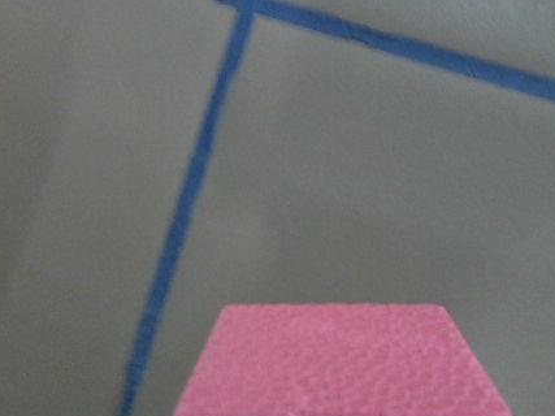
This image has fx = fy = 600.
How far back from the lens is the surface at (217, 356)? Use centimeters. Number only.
12.4
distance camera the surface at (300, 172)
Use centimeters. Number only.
29.9
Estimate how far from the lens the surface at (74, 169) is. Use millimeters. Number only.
316
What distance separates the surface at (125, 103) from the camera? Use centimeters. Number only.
31.1
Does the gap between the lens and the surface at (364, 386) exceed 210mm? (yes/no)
No.
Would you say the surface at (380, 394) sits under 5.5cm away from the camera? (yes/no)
No.
